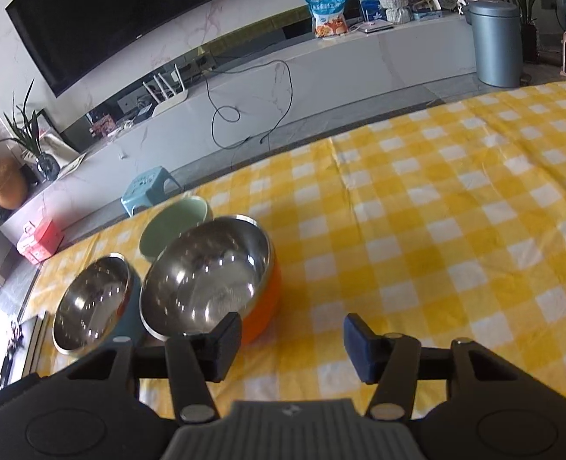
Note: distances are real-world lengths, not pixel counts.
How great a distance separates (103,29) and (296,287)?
5.201ft

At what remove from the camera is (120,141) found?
4.605 feet

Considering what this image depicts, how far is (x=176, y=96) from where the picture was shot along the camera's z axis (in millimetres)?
1413

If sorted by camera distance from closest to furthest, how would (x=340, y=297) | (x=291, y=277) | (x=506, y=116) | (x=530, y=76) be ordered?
(x=340, y=297) → (x=291, y=277) → (x=506, y=116) → (x=530, y=76)

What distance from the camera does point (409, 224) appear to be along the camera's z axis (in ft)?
0.971

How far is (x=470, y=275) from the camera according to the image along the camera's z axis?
235 mm

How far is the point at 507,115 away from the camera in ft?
1.166

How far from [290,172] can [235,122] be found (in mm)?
1085

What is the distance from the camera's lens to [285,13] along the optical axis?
4.304 feet

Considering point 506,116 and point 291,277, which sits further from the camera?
point 506,116

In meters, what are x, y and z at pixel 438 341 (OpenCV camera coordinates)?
(0.115, 0.082, 0.210)

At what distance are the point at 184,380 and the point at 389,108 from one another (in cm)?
139.4

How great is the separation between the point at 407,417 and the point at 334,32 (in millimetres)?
1585

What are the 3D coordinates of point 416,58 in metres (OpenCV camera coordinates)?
(0.601, -0.789, 1.233)

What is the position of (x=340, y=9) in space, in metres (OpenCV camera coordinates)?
(0.258, -1.039, 1.246)

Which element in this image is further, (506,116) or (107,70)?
(107,70)

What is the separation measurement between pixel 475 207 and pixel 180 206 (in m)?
0.331

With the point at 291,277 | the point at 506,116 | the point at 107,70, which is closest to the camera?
the point at 291,277

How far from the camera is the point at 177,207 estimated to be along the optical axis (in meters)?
0.381

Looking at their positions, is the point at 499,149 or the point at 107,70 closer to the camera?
the point at 499,149

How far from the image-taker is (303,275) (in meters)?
0.302

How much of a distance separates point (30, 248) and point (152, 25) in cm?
140.0

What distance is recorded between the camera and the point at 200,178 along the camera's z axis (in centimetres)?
138.8
